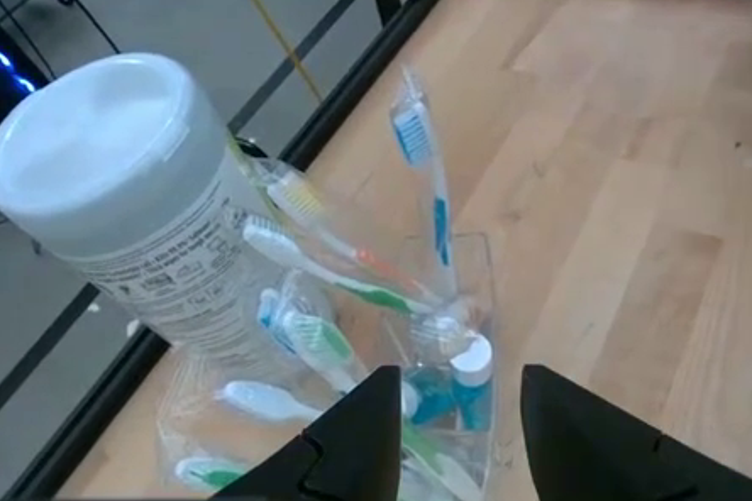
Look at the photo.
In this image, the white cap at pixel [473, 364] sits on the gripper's right.
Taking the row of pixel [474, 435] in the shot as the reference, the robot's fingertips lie above it.
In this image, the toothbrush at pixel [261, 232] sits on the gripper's left.
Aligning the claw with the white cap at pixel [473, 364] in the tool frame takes 0.9 inches to the right and 2.9 inches down.
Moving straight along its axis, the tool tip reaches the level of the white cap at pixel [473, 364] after 5.9 inches.
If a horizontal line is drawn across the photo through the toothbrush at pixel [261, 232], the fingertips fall below it.
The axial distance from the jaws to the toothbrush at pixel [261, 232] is 6.6 inches.
